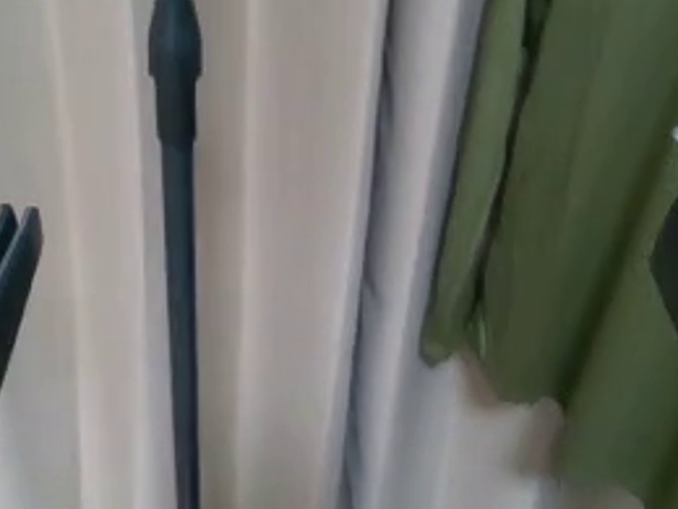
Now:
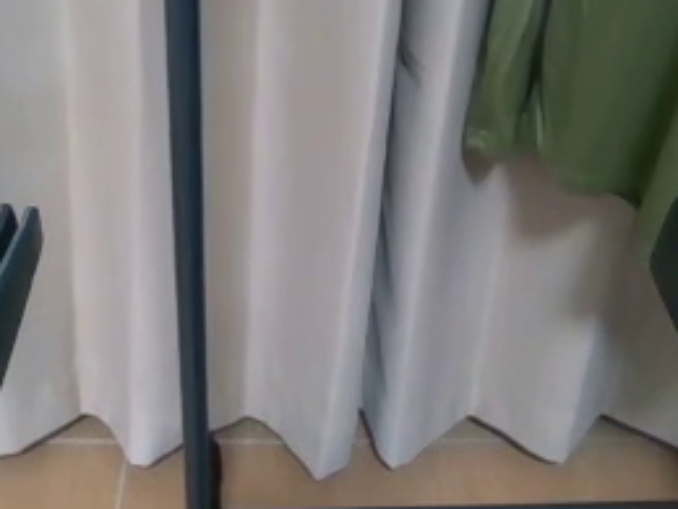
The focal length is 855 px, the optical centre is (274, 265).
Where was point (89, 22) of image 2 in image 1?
[99, 252]
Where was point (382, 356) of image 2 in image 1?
[353, 505]
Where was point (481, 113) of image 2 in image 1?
[434, 325]
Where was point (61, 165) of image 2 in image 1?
[72, 356]
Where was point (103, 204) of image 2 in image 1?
[108, 387]
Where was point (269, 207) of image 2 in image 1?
[254, 387]
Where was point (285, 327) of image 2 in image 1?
[268, 481]
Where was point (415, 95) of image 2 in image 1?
[378, 309]
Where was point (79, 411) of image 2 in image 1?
out of view
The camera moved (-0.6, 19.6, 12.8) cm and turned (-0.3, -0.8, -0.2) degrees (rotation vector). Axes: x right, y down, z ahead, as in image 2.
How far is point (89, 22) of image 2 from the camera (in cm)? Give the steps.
In image 1: (99, 252)
Lens distortion: small
Corrected for the turn = (99, 252) rotated by (0.3, 0.8, 0.2) degrees = (111, 247)
Disparity in y = 247 - 22 = 225 px
Pixels from centre = 247 - 265 = -18 px
Depth = (focal length * move down - pixels from centre * move ahead) / disparity = (855 * 19.6 - (-18) * 12.8) / 225 = (16758 - (-230.4)) / 225 = 16988.4 / 225 = 75.5 cm
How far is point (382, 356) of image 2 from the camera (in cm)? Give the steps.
In image 1: (353, 505)
Lens distortion: small
Corrected for the turn = (353, 505) rotated by (0.3, 0.8, 0.2) degrees = (364, 501)
Disparity in y = 501 - 356 = 145 px
Pixels from centre = 501 - 265 = 236 px
Depth = (focal length * move down - pixels from centre * move ahead) / disparity = (855 * 19.6 - 236 * 12.8) / 145 = (16758 - 3020.8) / 145 = 13737.2 / 145 = 94.7 cm
